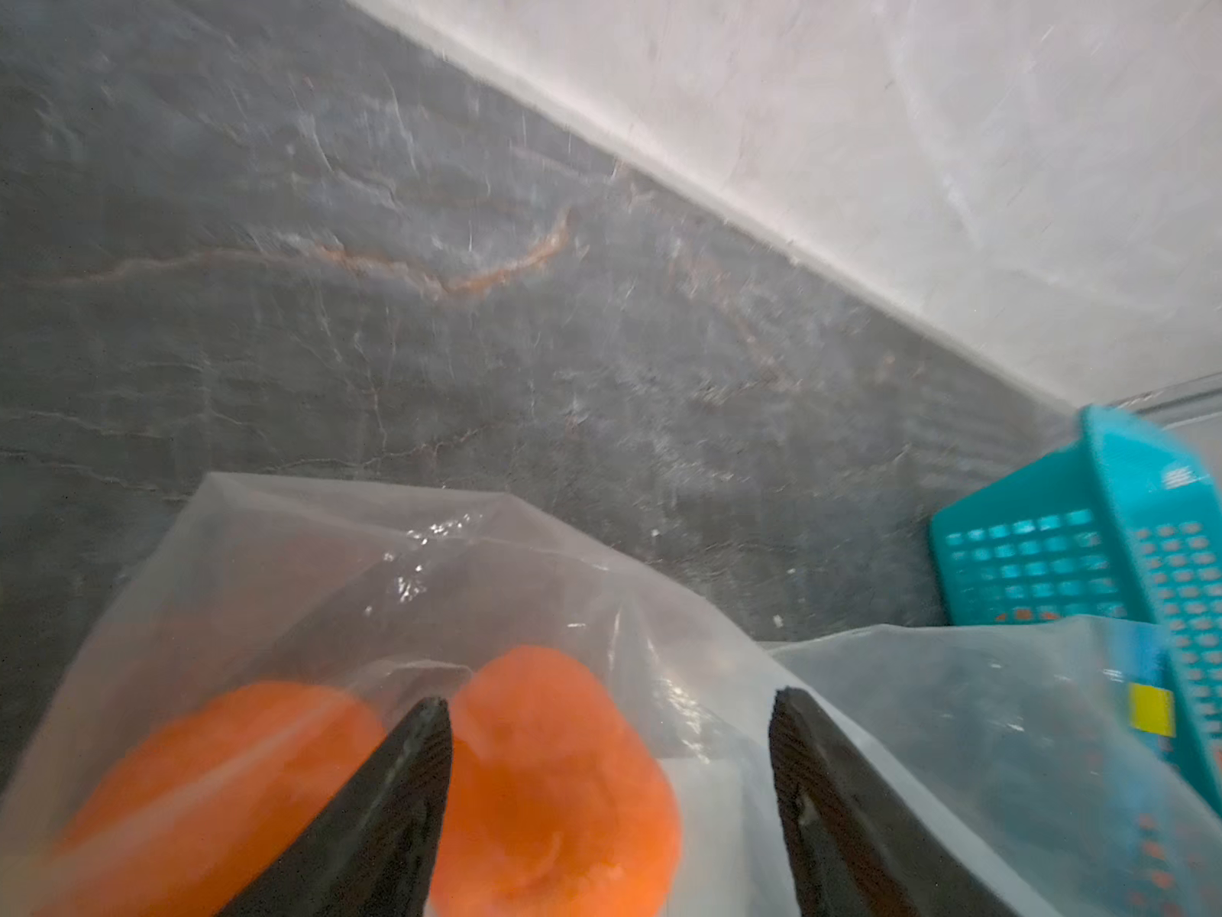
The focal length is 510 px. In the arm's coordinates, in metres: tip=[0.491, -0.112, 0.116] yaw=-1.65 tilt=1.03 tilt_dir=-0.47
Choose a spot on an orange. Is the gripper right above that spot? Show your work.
Orange: pixel (560, 832)
Going straight down, the gripper lands at: (462, 718)
Offset right in the picture ≈ 0.011 m
Offset up in the picture ≈ -0.022 m
Picture right, in the arm's axes = (cos(yaw), sin(yaw)) = (cos(-1.65), sin(-1.65)) = (-0.079, -0.997)
Picture up, in the arm's axes = (-sin(yaw), cos(yaw)) = (0.997, -0.079)
Move = offset right · picture right + offset up · picture up = 0.011 · (-0.079, -0.997) + (-0.022) · (0.997, -0.079) = (-0.023, -0.009) m
Target = tip + move = (0.491, -0.112) + (-0.023, -0.009) = (0.468, -0.121) m
Distance to move = √((-0.023)² + (-0.009)²) = 0.025 m
Lined up (within 0.02 m)? 0.025 ≥ 0.02, so no
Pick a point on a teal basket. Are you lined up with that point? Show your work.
Teal basket: pixel (1105, 533)
Going straight down, the gripper lands at: (462, 718)
Offset right in the picture ≈ 0.274 m
Offset up in the picture ≈ 0.071 m
Picture right, in the arm's axes = (cos(yaw), sin(yaw)) = (cos(-1.65), sin(-1.65)) = (-0.079, -0.997)
Picture up, in the arm's axes = (-sin(yaw), cos(yaw)) = (0.997, -0.079)
Move = offset right · picture right + offset up · picture up = 0.274 · (-0.079, -0.997) + 0.071 · (0.997, -0.079) = (0.049, -0.279) m
Target = tip + move = (0.491, -0.112) + (0.049, -0.279) = (0.540, -0.391) m
Distance to move = √(0.049² + (-0.279)²) = 0.283 m
Lined up (within 0.02 m)? 0.283 ≥ 0.02, so no
